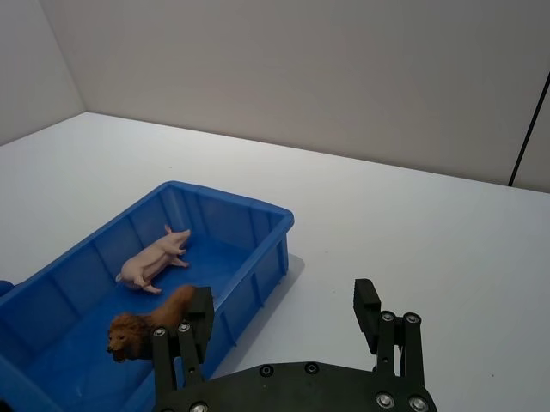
Measured in 3D, the distance from the dog @ <145, 326> to the pig @ <155, 257> is twelve centimetres.
distance from the box @ <231, 198> to pixel <369, 259> is roughly seventeen centimetres
The z-distance from the camera to the pig @ <155, 257> is thirty-seven centimetres.
As the crow flies, pixel <315, 281> to pixel <223, 13> is forty-four centimetres.
The camera sees the box @ <231, 198> at a depth of thirty-seven centimetres.
The camera sees the dog @ <145, 326> at a depth of twenty-six centimetres.
From where the picture was taken, pixel <315, 281> is about thirty-six centimetres away.
The image puts pixel <223, 13> at a depth of fifty-three centimetres.
